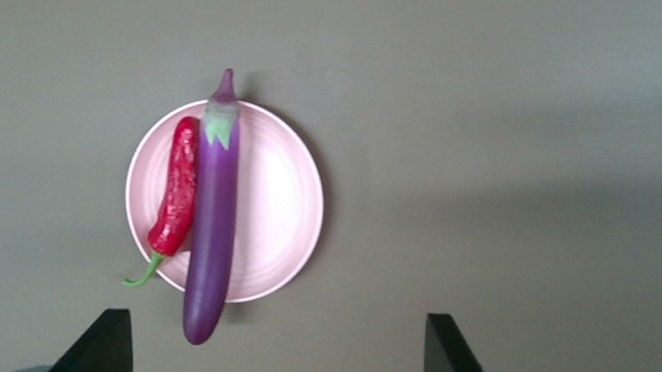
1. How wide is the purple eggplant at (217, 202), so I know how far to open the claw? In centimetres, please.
3.6 centimetres or so.
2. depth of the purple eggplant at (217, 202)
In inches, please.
17.7 inches from the camera.
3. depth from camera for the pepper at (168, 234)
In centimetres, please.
47.3 centimetres or so.
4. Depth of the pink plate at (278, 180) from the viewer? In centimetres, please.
48.9 centimetres, roughly.
